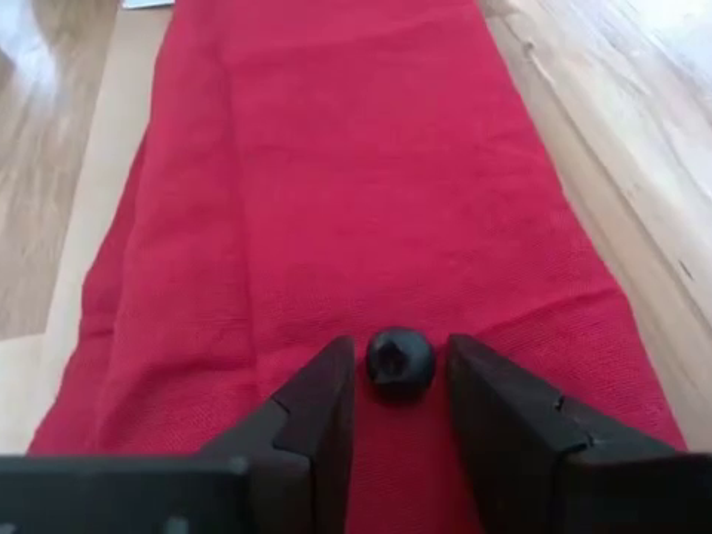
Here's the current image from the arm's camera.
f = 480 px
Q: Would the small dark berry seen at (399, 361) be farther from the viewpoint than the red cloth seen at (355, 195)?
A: nope
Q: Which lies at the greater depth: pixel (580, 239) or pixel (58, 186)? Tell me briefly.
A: Pixel (58, 186) sits farther back.
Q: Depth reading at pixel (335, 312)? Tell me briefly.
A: That's 4.7 inches.
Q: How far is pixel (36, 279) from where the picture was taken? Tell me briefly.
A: It's 5.3 inches away.
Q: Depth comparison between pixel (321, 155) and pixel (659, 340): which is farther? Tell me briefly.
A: Pixel (321, 155) is further away.
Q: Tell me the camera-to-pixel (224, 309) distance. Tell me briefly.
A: 4.7 inches.
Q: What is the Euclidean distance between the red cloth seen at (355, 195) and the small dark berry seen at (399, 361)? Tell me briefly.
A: Just about 2.2 inches.
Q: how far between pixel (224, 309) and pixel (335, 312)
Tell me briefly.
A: About 1.1 inches, straight-line.
